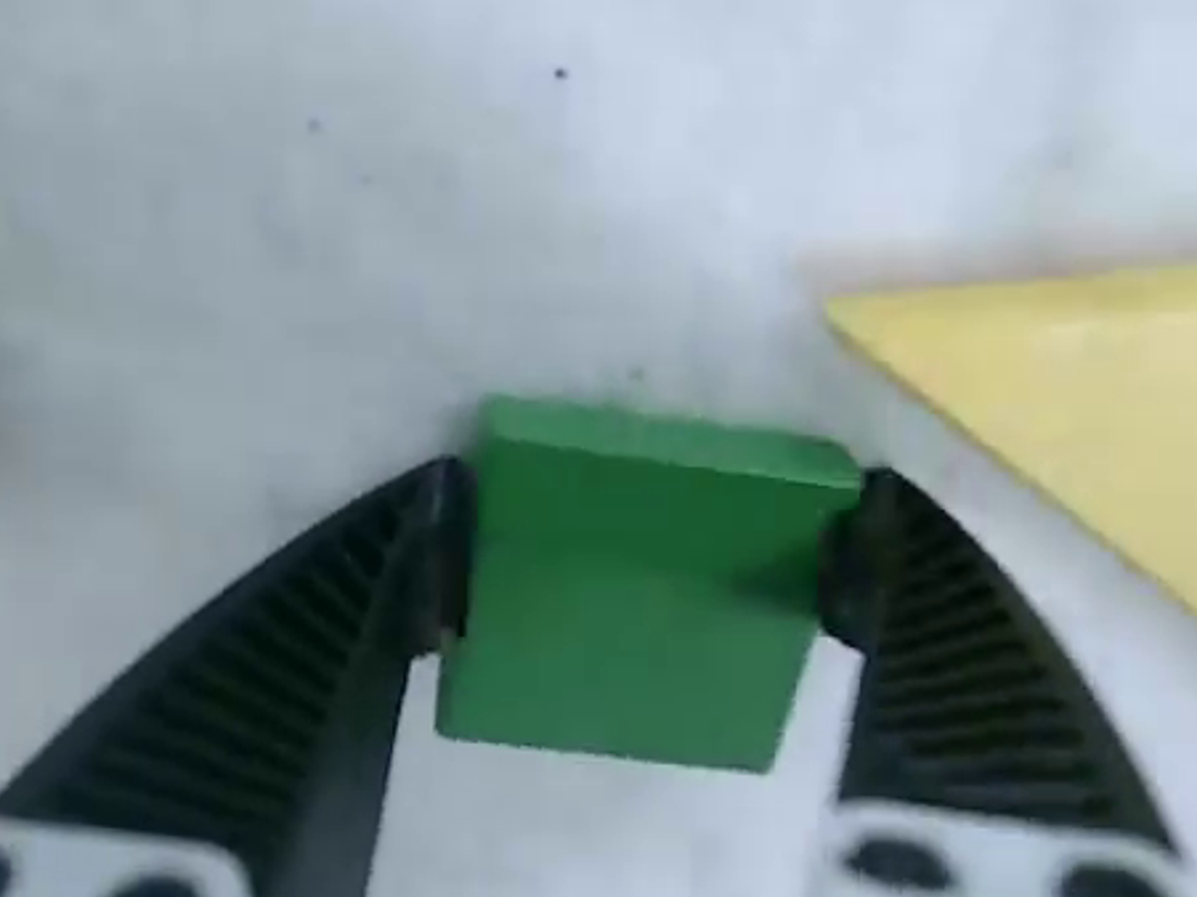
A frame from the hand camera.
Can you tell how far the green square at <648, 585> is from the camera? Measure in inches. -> That's 4.5 in.
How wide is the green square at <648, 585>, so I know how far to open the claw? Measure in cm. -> My estimate is 3.3 cm.
